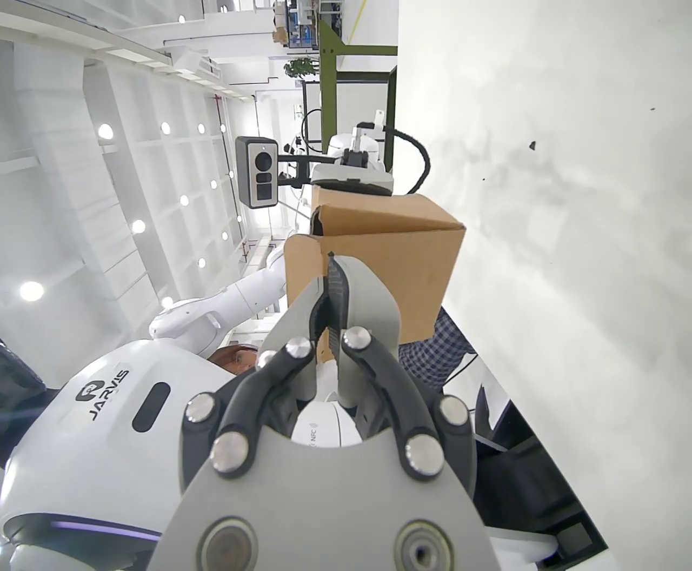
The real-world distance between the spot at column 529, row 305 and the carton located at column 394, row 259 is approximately 196mm.
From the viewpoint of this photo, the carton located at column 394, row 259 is 154mm away.
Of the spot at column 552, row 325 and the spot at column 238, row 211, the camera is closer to the spot at column 552, row 325.
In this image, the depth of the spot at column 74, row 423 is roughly 269mm.
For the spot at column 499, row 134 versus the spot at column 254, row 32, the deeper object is the spot at column 254, row 32.
